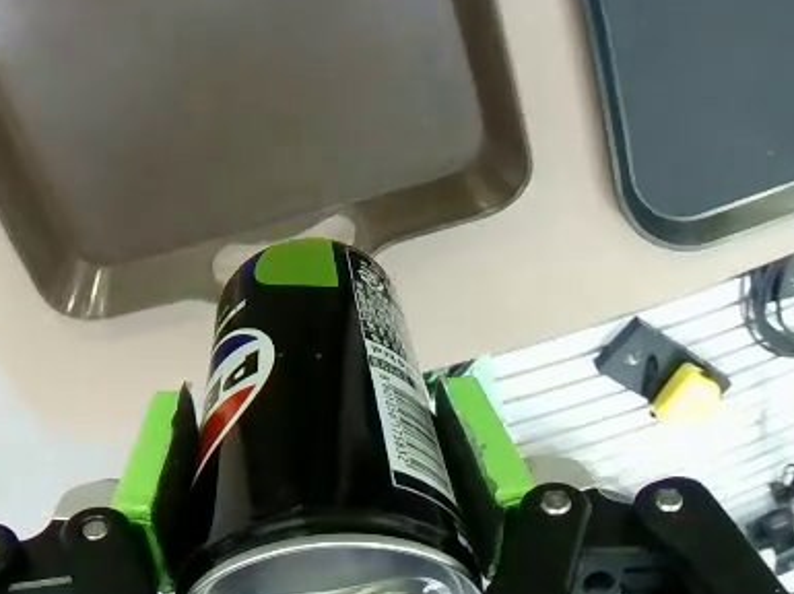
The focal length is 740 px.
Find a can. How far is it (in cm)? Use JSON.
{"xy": [326, 555], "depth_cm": 9.5}
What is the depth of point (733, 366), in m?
0.664
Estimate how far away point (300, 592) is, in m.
0.098
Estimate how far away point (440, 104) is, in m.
0.384
